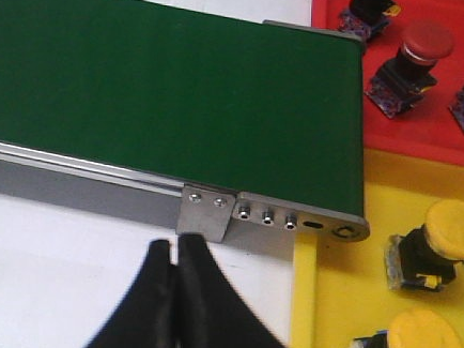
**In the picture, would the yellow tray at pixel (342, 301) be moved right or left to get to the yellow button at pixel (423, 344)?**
right

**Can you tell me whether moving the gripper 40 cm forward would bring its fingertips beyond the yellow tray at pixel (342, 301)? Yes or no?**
yes

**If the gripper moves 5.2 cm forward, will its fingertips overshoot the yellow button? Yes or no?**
no

